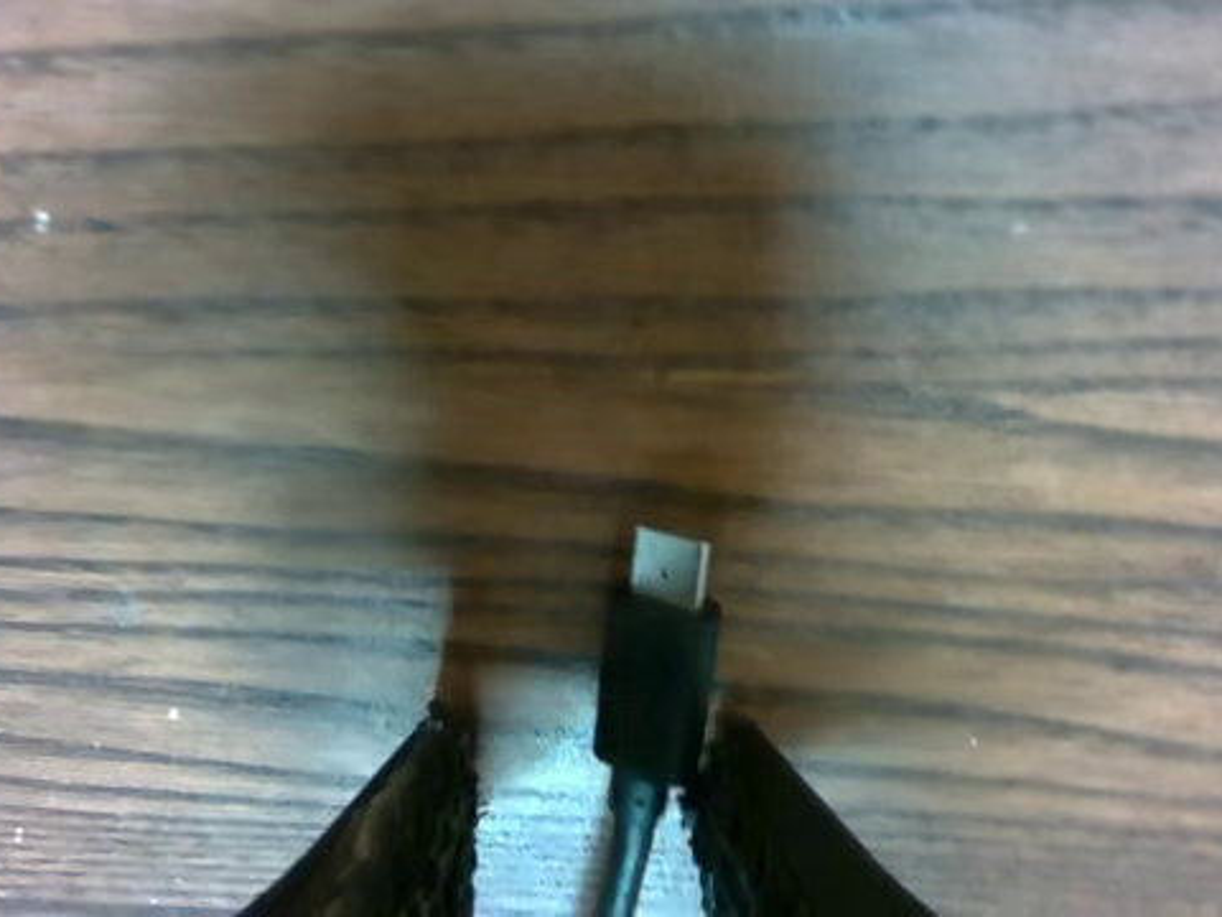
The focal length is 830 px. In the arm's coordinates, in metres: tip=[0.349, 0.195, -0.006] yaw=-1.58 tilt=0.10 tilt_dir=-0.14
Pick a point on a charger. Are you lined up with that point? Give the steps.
Charger: at (655, 676)
Going straight down, the gripper lands at: (606, 757)
Offset right in the picture ~ 0.005 m
Offset up in the picture ~ 0.012 m
Picture right, in the arm's axes = (cos(yaw), sin(yaw)) = (cos(-1.58), sin(-1.58)) = (-0.009, -1.000)
Picture up, in the arm's axes = (-sin(yaw), cos(yaw)) = (1.000, -0.009)
Move = offset right * picture right + offset up * picture up = 0.005 * (-0.009, -1.000) + 0.012 * (1.000, -0.009) = (0.012, -0.005) m
Target = tip + move = (0.349, 0.195) + (0.012, -0.005) = (0.361, 0.190) m
Length of the move = sqrt(0.012**2 + (-0.005)**2) = 0.013 m
Lined up (within 0.02 m)? 0.013 < 0.02, so yes
